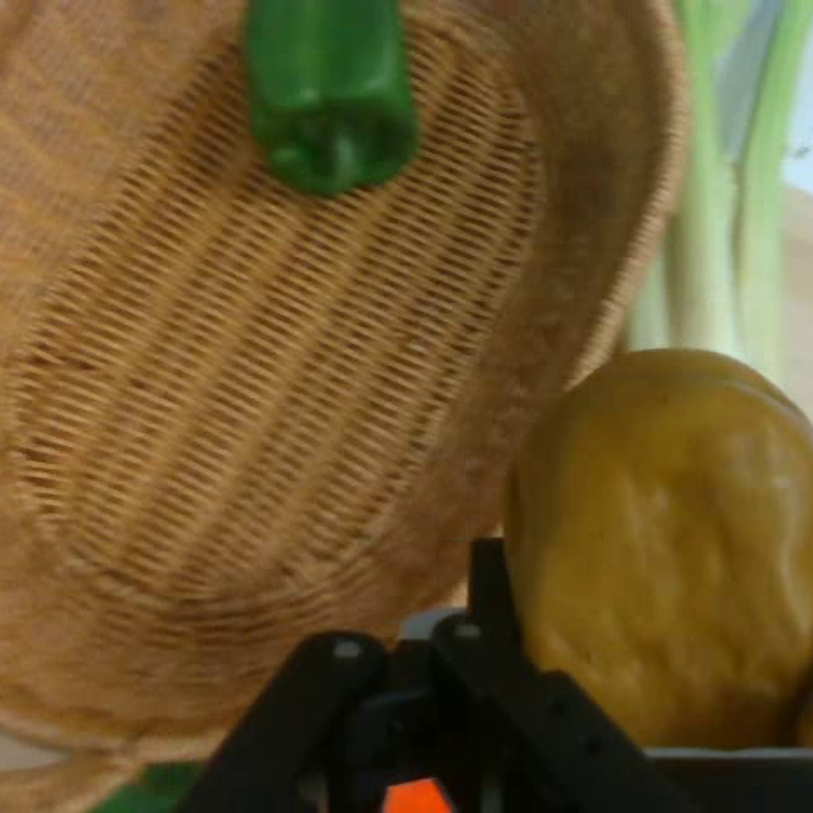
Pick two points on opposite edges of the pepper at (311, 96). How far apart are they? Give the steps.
Real span ≈ 5.8 cm
Endpoints: (250, 100), (411, 92)
Span in the image = √((411 - 250)² + (100 - 92)²) = 161 px
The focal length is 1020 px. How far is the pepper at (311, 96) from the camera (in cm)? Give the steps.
Depth = focal length × real span / span in the image = 1020 × 5.8 / 161 = 36.7 cm
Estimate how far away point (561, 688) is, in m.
0.113
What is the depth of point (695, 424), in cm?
14.1
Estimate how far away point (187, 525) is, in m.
0.400
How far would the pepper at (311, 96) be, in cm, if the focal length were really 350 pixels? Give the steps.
Depth = focal length × real span / span in the image = 350 × 5.8 / 161 = 12.6 cm
